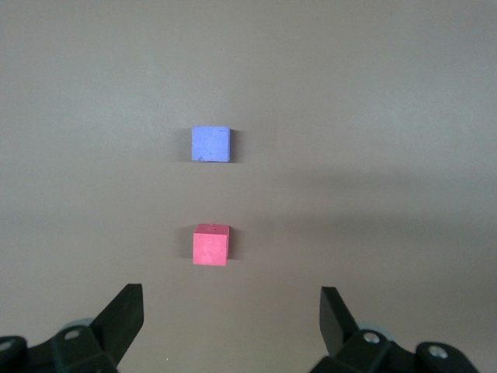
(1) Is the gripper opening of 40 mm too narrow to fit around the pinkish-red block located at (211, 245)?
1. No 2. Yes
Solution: 2
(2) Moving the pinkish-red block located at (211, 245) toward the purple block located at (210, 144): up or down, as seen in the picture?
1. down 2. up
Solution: 2
